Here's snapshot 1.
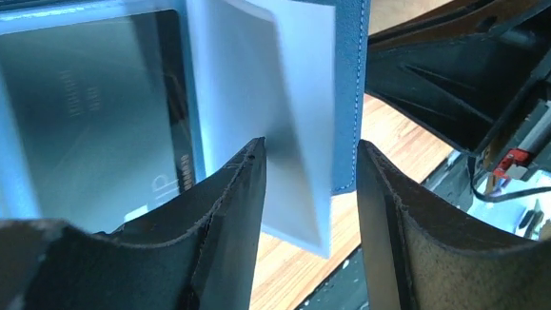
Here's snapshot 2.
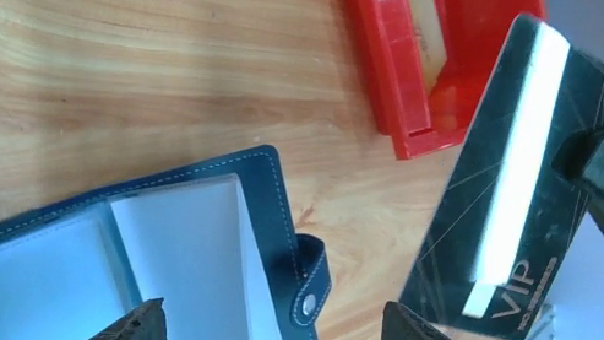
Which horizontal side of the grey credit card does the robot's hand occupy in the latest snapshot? left
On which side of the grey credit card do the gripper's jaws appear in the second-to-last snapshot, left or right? right
